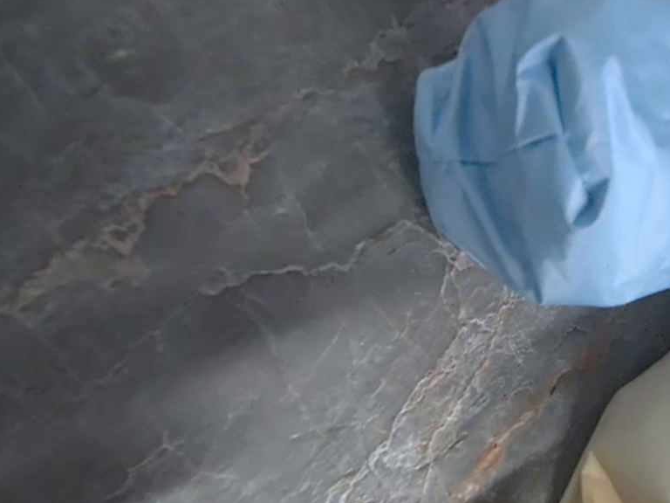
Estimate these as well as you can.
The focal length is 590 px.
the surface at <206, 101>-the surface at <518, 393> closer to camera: the surface at <206, 101>
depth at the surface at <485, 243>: 4.9 inches
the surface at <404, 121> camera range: 5.6 inches
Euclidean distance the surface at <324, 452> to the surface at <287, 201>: 2.0 inches
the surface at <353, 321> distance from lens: 5.4 inches
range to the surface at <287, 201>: 5.2 inches
